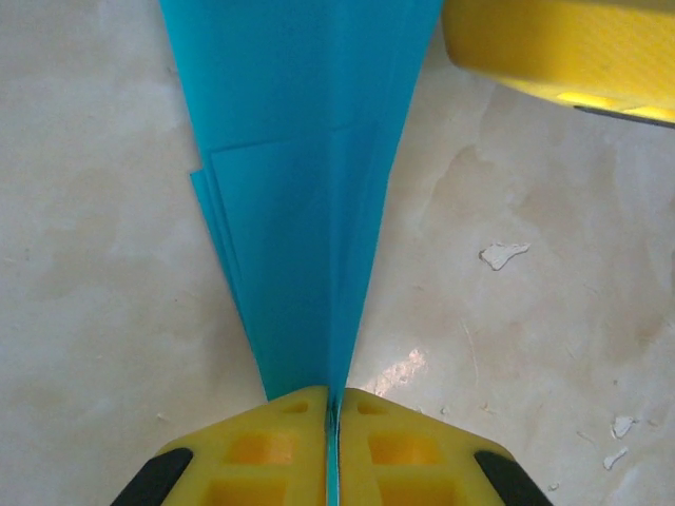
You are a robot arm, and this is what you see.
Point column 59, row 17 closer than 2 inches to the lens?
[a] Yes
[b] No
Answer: [b] No
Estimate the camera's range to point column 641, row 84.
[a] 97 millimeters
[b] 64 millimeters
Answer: [b] 64 millimeters
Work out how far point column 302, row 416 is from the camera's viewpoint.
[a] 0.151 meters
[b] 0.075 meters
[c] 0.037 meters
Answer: [b] 0.075 meters
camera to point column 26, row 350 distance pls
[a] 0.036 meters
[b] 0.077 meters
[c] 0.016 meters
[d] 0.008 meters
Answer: [b] 0.077 meters
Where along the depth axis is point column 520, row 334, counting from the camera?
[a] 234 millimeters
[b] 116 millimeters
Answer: [b] 116 millimeters
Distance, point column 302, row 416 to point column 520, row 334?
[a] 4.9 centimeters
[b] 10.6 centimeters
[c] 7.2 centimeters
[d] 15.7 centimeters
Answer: [c] 7.2 centimeters
